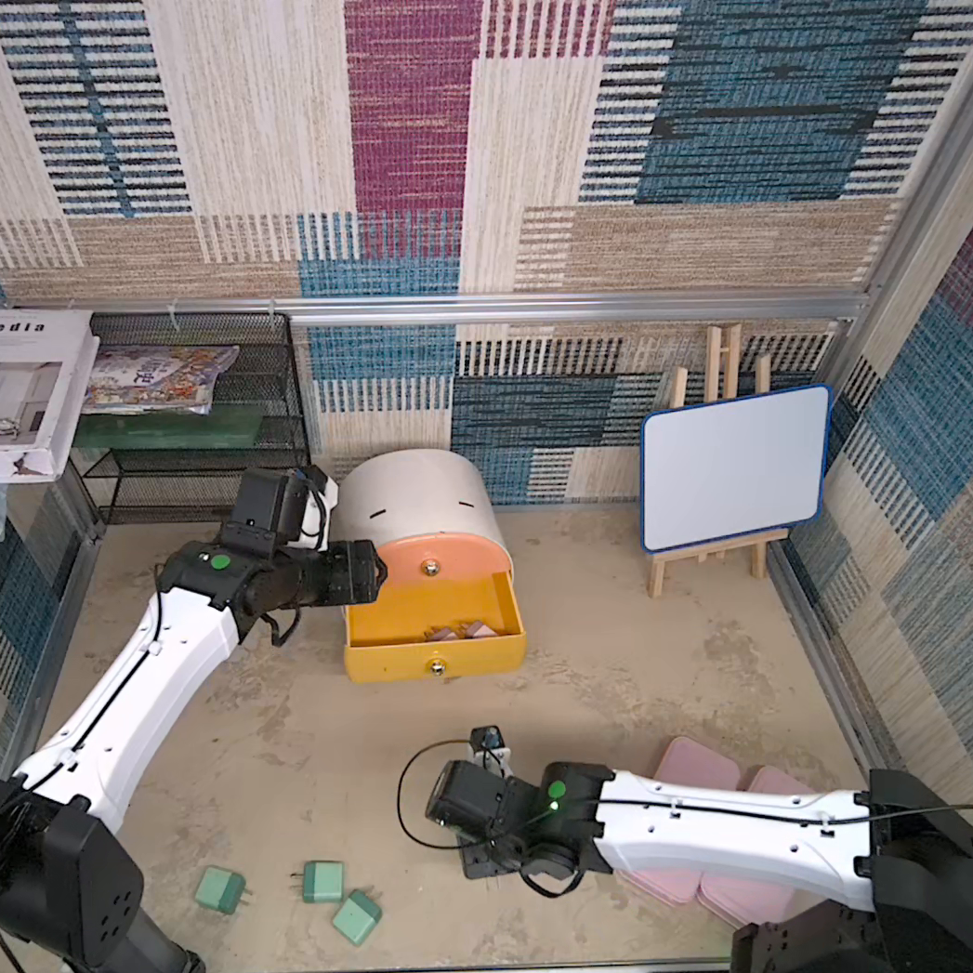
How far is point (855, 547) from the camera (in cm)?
103.6
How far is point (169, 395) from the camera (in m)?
0.832
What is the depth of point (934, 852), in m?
0.475
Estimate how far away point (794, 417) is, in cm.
104.0
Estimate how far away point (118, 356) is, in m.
0.932
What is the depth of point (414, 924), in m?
0.813
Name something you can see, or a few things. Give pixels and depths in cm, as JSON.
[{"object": "white round drawer cabinet", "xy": [417, 493], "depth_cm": 95.1}, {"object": "white board on easel", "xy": [726, 471], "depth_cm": 101.7}, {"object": "colourful picture book", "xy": [162, 379], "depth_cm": 85.6}, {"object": "black wire shelf", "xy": [186, 414], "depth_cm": 83.3}]
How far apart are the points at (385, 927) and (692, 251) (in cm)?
92.9
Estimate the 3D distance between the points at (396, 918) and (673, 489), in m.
0.697
